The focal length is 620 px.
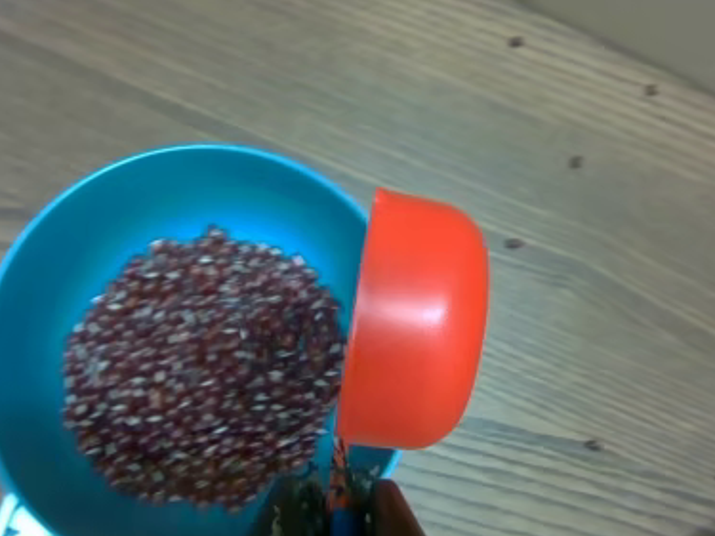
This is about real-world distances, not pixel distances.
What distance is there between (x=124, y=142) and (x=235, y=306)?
0.434ft

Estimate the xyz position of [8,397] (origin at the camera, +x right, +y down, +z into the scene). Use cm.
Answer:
(-13.3, 5.0, 23.4)

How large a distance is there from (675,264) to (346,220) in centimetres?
23.9

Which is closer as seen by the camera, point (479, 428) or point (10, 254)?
point (10, 254)

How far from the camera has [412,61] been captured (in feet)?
1.283

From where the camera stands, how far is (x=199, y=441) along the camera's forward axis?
0.272m

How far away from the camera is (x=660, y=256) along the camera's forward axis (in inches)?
15.26

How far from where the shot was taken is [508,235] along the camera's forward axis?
1.230 feet

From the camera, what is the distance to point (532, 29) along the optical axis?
41.0 cm

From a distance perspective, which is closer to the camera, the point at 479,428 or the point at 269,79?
the point at 479,428

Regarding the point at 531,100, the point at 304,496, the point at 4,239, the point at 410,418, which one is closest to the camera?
the point at 304,496

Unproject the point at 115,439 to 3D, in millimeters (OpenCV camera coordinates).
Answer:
(-105, 75, 265)

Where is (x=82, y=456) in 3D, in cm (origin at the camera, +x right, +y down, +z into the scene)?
(-11.8, 8.1, 26.2)

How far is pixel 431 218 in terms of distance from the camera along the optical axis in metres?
0.132

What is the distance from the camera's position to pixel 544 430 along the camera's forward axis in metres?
0.352

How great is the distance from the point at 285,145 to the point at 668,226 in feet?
0.806

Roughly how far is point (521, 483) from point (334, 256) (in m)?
0.170

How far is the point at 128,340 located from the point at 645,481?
295 mm

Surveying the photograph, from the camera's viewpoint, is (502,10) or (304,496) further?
(502,10)

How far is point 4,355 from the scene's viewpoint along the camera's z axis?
23.4 centimetres

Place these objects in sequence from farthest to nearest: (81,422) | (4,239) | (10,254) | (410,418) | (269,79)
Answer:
1. (269,79)
2. (4,239)
3. (81,422)
4. (10,254)
5. (410,418)

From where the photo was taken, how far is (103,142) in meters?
0.350
